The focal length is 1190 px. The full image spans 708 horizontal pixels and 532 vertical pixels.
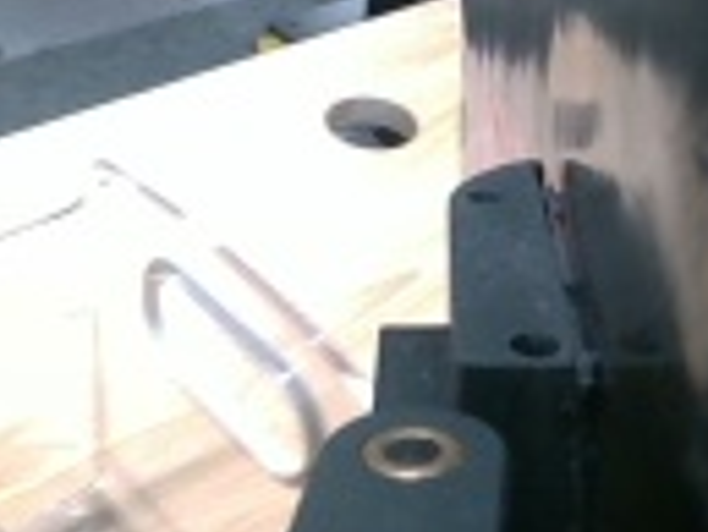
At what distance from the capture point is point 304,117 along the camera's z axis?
24.59 inches

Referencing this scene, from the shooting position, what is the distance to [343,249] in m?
0.546

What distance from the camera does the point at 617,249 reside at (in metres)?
0.091

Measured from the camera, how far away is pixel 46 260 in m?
0.360

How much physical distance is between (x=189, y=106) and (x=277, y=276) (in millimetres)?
139

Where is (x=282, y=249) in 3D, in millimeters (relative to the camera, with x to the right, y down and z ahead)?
(-31, -8, 541)

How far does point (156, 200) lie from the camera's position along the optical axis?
1.031ft

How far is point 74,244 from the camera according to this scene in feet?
1.155

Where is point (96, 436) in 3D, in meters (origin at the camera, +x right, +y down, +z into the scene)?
(-0.093, 0.061, 0.447)

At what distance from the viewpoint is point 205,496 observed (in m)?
0.433

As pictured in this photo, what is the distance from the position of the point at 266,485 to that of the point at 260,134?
22.5cm

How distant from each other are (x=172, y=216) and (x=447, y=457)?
241 millimetres

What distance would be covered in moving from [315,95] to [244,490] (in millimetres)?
269

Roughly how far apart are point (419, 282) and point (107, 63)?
1.272 m

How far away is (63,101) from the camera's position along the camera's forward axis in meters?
1.628

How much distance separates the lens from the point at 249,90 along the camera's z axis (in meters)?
0.640

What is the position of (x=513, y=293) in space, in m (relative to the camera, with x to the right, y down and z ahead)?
(0.013, 0.002, 0.098)
